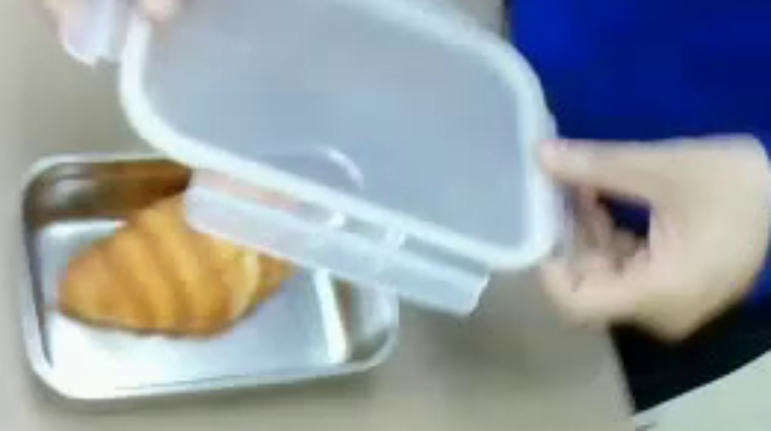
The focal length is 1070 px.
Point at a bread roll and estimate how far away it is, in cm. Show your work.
Location: (160, 278)
Endpoints: (99, 242), (232, 323)
Apparent size = sqrt((232 - 99)**2 + (323 - 242)**2) = 156 px
True size ~ 8.0 cm
Distance = focal length * true size / apparent size = 1070 * 8.0 / 156 = 54.9 cm
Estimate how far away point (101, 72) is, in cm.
60.4
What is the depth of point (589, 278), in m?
0.474
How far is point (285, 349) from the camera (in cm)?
57.7
